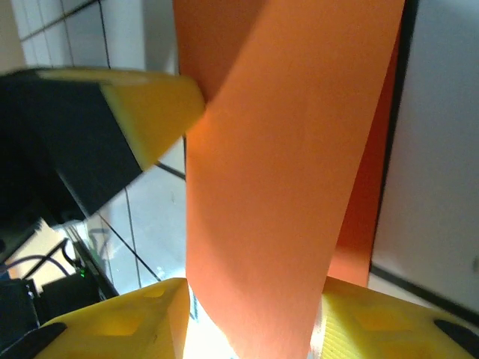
What distance is the paper seen at [277, 188] from the camera at, in inches? Roughly is fine. Digits only.
4
Is the paper seen at [277, 188] sitting left or right of the fingertips?
right
How far do you have to raise or lower the gripper, in its own frame, to point straight at the paper seen at [277, 188], in inches? Roughly is fine. Digits only. Positive means down.
-1
